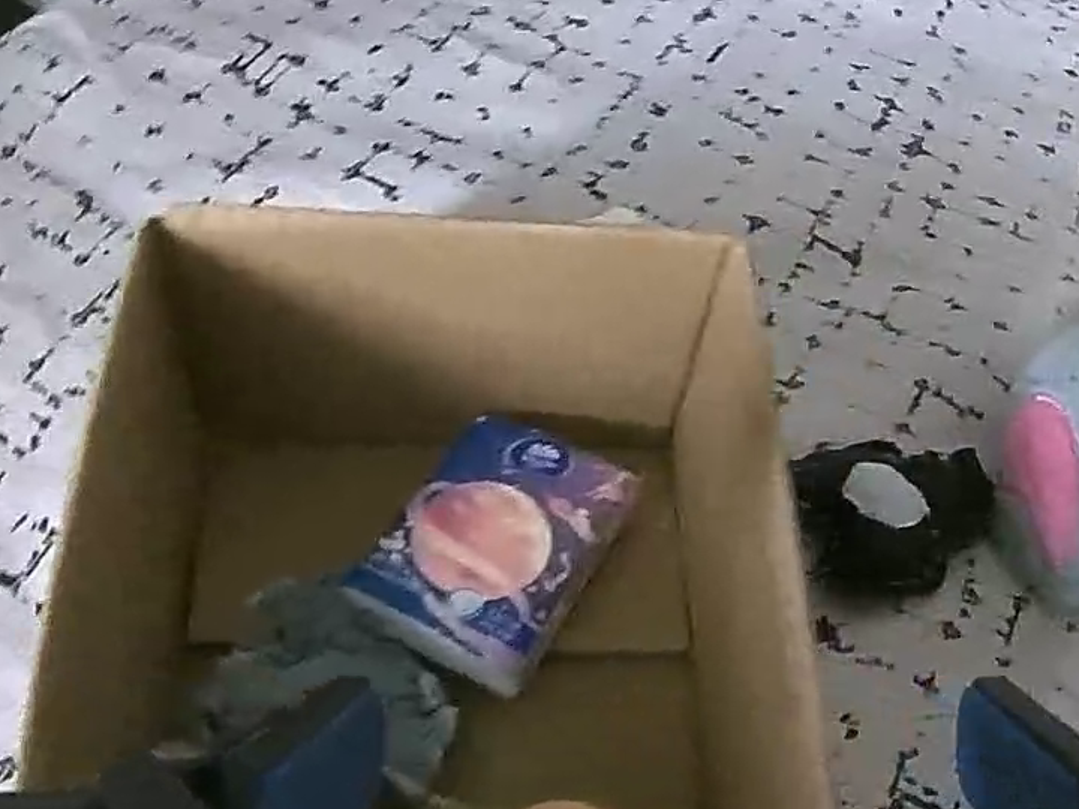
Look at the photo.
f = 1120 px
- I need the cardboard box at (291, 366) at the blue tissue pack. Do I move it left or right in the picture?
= right
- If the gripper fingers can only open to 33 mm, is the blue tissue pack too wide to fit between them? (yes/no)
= yes
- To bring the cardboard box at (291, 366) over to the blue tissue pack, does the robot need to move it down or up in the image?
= down
